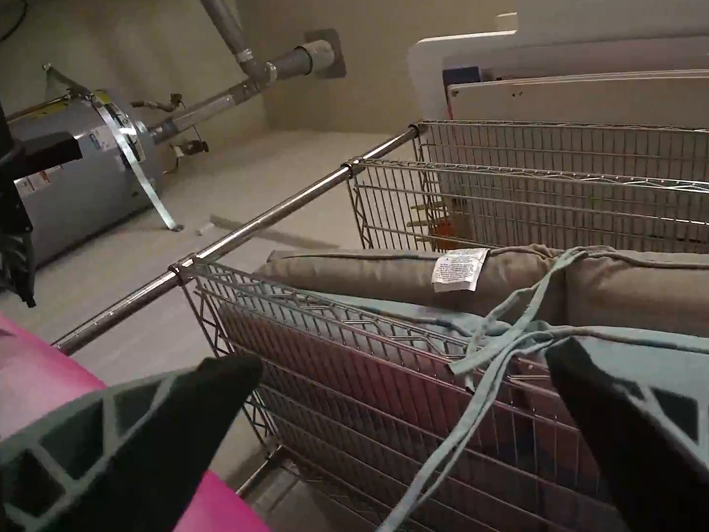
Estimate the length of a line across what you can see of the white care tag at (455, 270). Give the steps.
Physical span ≈ 5.4 cm
Edge pixels: (433, 271), (481, 269)
Span in the image = √((481 - 433)² + (271 - 269)²) = 48 px
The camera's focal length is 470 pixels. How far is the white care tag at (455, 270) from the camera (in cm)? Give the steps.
Depth = focal length · physical span / span in the image = 470 · 5.4 / 48 = 52.9 cm
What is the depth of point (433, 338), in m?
0.426
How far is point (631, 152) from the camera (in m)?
0.825
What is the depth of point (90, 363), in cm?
138.6
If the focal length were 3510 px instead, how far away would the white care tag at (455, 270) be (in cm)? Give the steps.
Depth = focal length · physical span / span in the image = 3510 · 5.4 / 48 = 394.9 cm
